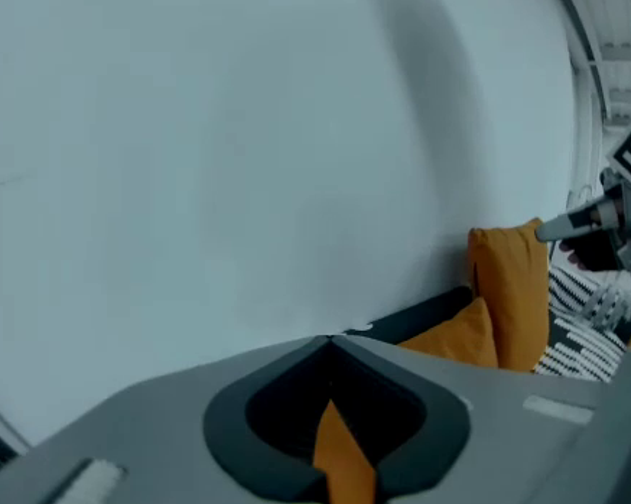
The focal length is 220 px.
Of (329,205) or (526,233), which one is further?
(526,233)

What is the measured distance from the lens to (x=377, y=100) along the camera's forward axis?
0.322 metres

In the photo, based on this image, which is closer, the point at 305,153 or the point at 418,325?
the point at 305,153

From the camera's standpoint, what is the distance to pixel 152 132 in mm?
235

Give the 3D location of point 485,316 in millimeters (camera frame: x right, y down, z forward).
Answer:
(351, 144, 372)

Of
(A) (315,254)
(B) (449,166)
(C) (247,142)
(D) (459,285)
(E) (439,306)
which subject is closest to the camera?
(C) (247,142)

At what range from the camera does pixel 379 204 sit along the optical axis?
0.392m

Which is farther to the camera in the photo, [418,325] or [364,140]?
[418,325]

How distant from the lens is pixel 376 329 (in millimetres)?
465

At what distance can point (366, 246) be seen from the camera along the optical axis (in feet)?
1.349

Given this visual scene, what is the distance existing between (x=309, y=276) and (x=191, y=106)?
32.3 cm

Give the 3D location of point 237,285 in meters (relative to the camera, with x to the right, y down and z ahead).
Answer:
(-0.126, 0.054, 0.346)

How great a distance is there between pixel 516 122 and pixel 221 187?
875mm

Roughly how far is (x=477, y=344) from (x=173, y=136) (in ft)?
1.999

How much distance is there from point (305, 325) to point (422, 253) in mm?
311

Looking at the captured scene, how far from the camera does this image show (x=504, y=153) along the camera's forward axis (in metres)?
0.487

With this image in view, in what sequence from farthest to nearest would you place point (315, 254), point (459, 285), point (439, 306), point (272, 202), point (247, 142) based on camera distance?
point (459, 285) → point (439, 306) → point (315, 254) → point (272, 202) → point (247, 142)

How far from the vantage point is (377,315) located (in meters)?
0.483

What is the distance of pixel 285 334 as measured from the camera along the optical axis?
40.5cm

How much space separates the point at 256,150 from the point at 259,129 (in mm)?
32

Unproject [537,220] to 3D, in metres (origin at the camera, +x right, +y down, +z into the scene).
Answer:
(0.743, -0.094, 0.514)

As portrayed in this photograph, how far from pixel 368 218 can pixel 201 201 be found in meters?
0.283

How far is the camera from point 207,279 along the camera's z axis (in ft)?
1.069
